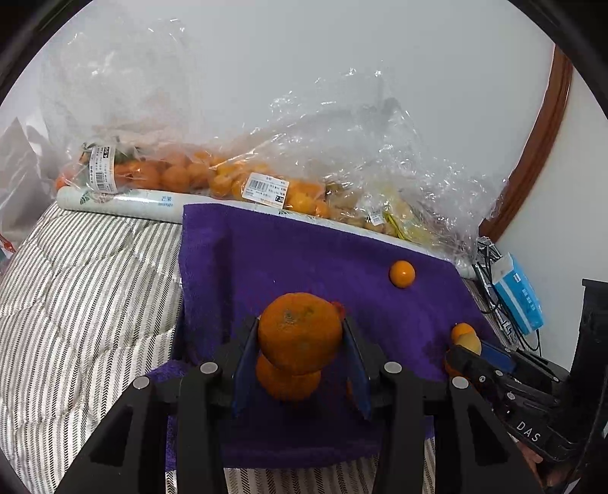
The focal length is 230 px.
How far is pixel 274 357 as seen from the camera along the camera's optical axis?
0.327ft

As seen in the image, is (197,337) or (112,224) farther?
(112,224)

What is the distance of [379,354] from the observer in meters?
0.084

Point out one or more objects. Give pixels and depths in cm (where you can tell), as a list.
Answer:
- purple towel (304, 258): 23.9 cm
- large orange mandarin (300, 334): 9.8 cm
- striped quilt (87, 288)

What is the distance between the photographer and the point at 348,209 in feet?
1.008

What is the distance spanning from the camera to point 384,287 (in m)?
0.256

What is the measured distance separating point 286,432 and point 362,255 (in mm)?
199

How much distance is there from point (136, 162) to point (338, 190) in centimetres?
28.5

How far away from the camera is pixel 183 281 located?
0.464ft

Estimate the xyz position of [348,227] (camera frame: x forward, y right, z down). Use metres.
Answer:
(0.270, 0.057, -0.042)

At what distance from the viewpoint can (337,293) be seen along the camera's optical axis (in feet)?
0.746

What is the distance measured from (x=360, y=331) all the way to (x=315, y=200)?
0.235 metres

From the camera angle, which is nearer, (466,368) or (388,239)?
(466,368)

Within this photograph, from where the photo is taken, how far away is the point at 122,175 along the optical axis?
0.186 meters

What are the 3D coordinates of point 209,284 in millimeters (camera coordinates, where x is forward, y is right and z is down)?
(155, -64, 14)

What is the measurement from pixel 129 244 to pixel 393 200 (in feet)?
1.112

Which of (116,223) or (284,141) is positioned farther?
(284,141)

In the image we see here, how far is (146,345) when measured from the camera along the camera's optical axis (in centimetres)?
13.5
